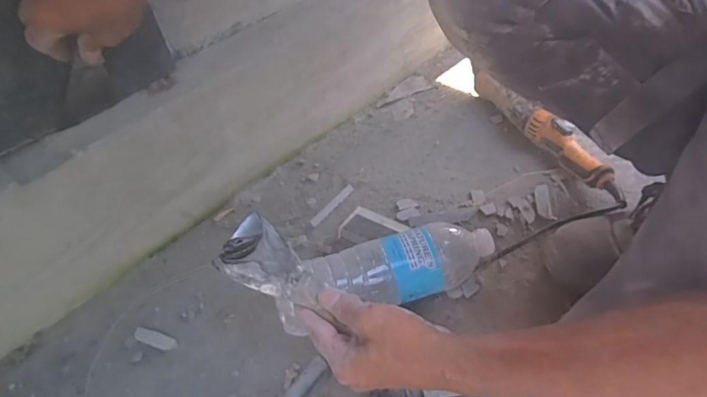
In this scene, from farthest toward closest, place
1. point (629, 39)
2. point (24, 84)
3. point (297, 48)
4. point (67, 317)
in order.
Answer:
point (297, 48) → point (67, 317) → point (24, 84) → point (629, 39)

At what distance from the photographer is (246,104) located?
625mm

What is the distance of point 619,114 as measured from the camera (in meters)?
0.42

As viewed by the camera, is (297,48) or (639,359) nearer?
(639,359)

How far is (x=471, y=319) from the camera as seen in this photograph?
514 millimetres

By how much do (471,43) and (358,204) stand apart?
0.970ft

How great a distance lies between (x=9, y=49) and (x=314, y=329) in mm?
425

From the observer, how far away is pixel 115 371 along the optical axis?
504 mm

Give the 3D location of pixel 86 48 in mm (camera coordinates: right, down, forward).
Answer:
(-279, -157, 472)

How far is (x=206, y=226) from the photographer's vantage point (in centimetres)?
65.8

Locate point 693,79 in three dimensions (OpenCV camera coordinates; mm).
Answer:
(286, -100, 381)

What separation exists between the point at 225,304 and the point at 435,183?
347 mm

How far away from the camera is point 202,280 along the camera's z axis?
1.915 ft

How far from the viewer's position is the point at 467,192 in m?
0.67

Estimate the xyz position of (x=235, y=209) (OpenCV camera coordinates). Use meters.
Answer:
(-0.177, 0.017, 0.678)

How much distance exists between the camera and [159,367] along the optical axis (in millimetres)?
502

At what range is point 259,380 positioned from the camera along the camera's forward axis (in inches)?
19.40

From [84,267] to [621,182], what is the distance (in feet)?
2.42

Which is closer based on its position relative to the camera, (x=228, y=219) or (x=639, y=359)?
(x=639, y=359)

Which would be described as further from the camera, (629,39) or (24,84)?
(24,84)

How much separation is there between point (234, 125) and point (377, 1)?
0.34m

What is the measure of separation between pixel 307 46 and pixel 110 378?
1.623 ft

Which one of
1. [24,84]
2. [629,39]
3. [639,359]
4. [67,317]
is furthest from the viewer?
[67,317]
